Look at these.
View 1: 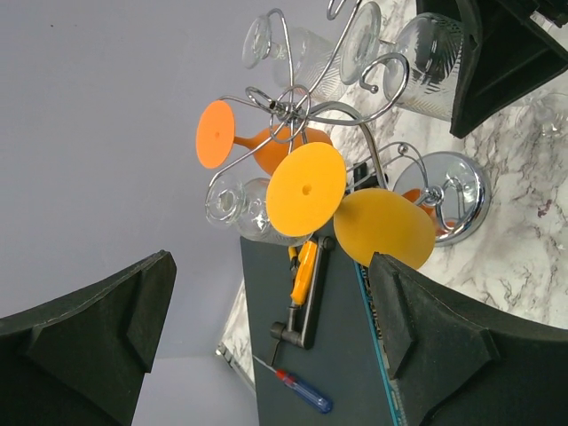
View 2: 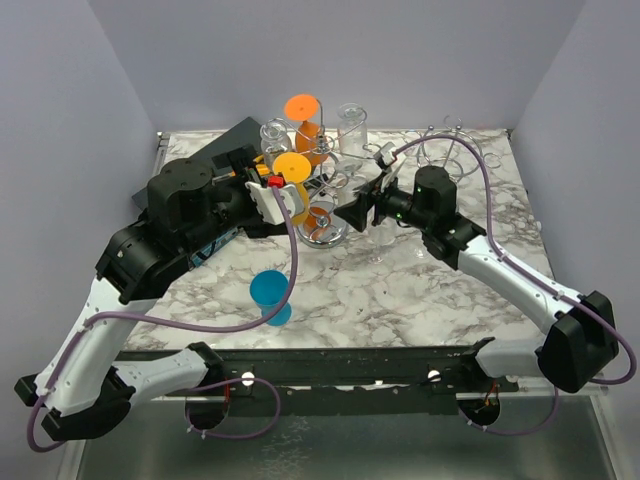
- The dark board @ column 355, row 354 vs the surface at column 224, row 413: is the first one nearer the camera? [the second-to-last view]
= Yep
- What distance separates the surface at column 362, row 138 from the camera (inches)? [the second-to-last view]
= 26.5
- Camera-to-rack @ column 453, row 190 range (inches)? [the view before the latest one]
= 20.0
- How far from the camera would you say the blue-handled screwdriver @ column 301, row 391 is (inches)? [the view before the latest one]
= 22.6
